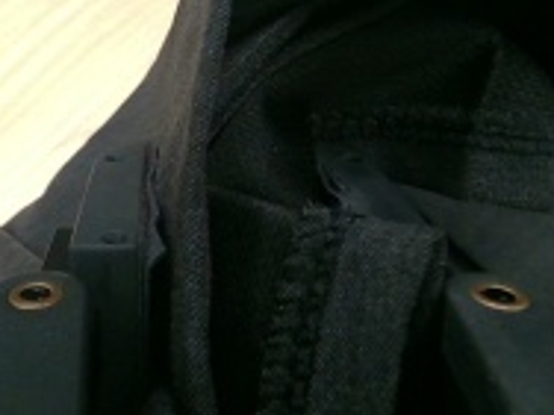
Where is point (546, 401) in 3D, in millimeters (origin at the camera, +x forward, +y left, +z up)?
(61, -23, -17)

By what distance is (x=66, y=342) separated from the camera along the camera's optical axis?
0.062m

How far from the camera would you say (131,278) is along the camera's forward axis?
0.077 metres

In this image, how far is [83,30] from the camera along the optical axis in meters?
0.312

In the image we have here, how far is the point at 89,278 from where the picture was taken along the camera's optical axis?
0.250ft

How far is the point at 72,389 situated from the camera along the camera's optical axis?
0.057m

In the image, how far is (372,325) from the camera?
7.7 centimetres

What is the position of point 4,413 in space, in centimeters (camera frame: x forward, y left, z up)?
(5.3, 2.3, -1.8)

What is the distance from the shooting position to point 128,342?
3.08 inches

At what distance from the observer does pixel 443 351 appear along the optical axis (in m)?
0.076

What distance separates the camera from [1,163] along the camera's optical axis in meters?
0.266
